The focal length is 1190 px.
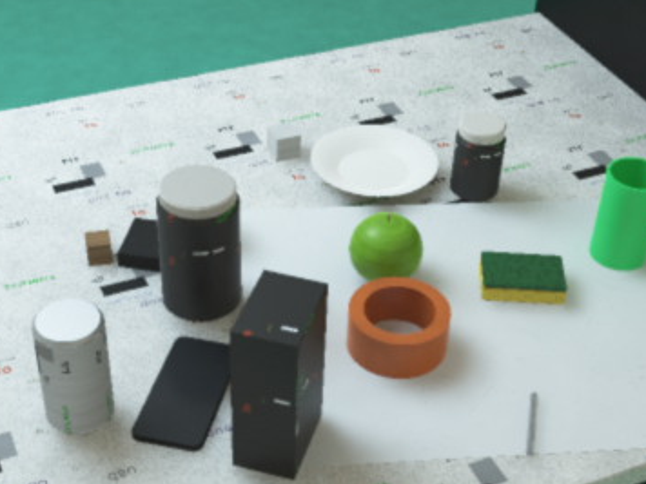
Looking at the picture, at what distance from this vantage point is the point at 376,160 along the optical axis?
1.526m

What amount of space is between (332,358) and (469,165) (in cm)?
33.2

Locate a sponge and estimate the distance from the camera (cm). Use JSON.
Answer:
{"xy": [521, 278], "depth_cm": 131.4}

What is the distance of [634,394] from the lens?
1.211 meters

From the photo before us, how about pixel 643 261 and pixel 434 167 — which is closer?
pixel 643 261

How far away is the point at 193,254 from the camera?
1212 millimetres

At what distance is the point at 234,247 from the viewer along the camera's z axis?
123.5cm

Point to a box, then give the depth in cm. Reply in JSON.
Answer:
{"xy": [278, 372], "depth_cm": 102.3}

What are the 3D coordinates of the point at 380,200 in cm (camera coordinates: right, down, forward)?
(7.0, -5.1, 146.6)

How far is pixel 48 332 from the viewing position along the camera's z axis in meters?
1.076

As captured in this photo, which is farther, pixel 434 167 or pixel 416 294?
pixel 434 167

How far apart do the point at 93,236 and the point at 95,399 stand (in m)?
0.275

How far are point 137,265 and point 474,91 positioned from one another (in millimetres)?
594

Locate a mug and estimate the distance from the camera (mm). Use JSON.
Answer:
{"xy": [632, 212], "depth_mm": 1320}

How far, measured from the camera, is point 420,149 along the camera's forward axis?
5.018ft

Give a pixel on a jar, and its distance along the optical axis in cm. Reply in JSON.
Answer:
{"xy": [200, 242], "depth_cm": 120.2}

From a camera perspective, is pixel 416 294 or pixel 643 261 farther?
pixel 643 261

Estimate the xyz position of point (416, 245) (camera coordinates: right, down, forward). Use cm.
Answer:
(10.2, 0.4, 130.0)

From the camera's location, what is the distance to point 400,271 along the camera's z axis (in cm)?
129.5

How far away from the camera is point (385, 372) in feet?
3.981

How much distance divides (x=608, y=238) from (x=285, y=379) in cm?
50.1
